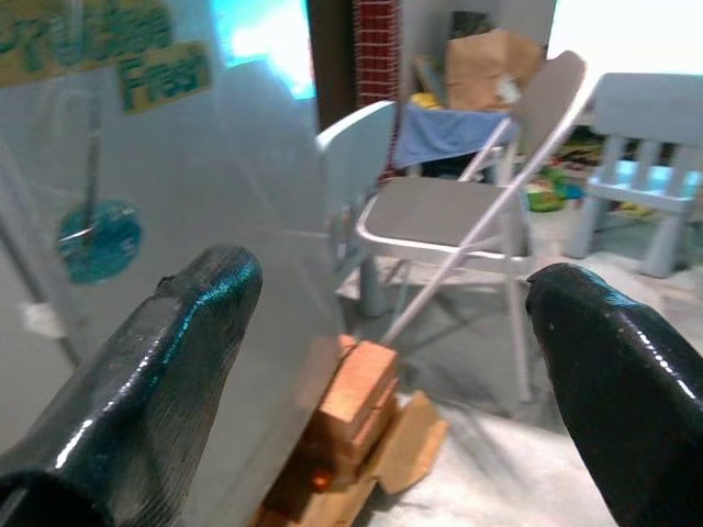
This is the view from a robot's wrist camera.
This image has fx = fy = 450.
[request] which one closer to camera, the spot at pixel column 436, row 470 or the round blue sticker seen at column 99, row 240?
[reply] round blue sticker seen at column 99, row 240
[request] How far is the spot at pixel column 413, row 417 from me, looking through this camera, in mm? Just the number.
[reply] 929
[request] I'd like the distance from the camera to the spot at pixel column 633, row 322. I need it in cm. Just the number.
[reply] 7.2
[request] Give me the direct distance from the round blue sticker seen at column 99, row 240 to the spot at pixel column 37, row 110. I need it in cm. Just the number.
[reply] 10.3
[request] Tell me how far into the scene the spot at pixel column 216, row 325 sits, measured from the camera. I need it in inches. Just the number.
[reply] 3.0
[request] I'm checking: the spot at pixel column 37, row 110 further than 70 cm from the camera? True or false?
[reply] False
